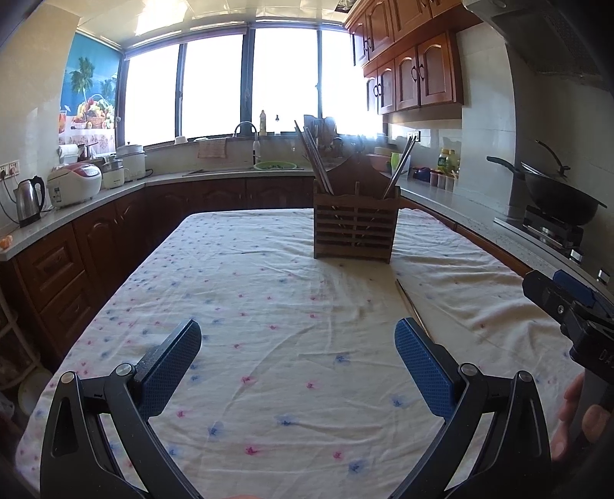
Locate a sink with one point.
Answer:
(240, 169)

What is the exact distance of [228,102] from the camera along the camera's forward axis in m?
1.774

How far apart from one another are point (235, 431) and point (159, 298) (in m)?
0.224

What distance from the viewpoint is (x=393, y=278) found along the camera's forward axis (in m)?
0.356

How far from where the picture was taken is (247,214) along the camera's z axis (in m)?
0.672

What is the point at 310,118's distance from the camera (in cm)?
163.9

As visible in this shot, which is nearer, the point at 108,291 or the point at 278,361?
the point at 278,361

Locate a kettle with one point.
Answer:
[27,202]

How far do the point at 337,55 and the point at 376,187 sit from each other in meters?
2.151

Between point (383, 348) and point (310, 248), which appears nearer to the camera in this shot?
point (383, 348)

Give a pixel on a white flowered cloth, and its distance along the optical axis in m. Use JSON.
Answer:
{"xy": [268, 307], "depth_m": 0.291}

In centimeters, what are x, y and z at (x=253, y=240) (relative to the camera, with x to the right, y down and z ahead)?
(-8.9, -2.5, 49.7)

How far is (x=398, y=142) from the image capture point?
180.6 cm

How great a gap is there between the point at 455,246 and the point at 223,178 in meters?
1.287

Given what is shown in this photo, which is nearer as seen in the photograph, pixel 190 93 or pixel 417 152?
pixel 417 152

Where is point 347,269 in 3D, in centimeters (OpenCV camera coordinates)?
(8.6, 2.8, 38.3)

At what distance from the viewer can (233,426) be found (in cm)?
14.3

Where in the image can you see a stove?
(554, 235)

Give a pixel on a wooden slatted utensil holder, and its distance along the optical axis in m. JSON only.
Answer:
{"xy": [353, 225], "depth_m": 0.389}

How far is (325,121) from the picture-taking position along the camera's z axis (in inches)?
63.22

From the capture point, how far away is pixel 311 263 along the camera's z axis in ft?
1.326

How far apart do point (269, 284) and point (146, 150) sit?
2.131 metres
